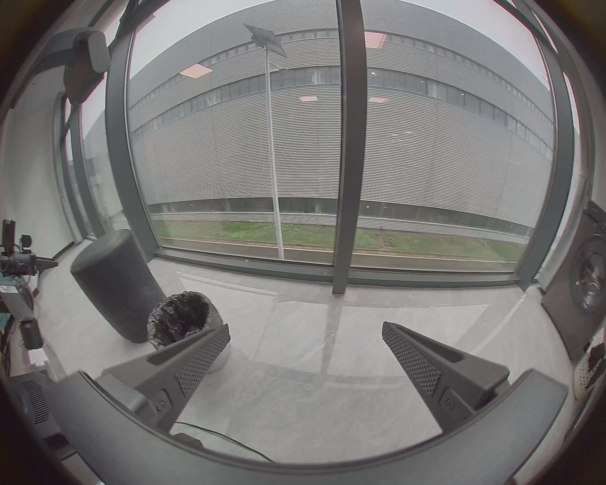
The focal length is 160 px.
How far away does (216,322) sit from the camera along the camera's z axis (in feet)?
1.393

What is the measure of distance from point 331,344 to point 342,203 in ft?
1.755

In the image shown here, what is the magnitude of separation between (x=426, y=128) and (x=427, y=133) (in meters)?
0.017

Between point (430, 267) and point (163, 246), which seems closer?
point (430, 267)

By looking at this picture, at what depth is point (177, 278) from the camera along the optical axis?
890 millimetres

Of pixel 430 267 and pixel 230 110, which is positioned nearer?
pixel 230 110

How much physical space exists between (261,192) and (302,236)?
298mm

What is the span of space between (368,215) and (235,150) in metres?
0.695

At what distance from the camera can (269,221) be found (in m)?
0.830

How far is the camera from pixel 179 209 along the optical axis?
35.36 inches

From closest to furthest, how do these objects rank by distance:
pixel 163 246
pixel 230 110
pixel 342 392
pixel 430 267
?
pixel 342 392 < pixel 230 110 < pixel 430 267 < pixel 163 246

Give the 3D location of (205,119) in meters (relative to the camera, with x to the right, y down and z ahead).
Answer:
(-0.478, -0.611, 0.610)

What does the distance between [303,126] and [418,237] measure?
75.5 centimetres

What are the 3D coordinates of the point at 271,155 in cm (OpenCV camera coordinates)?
(-13.6, -39.2, 66.3)

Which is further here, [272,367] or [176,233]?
[176,233]

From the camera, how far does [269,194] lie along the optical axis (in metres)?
0.756

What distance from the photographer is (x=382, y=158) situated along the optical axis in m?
0.577

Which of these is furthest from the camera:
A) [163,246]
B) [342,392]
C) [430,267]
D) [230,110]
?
[163,246]

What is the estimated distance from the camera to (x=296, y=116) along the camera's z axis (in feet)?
1.853

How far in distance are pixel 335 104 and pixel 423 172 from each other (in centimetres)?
46.0

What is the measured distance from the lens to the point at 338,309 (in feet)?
2.353

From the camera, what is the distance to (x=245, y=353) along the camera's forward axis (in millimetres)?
544

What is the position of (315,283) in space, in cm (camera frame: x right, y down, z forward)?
(7.0, 21.0, 86.6)
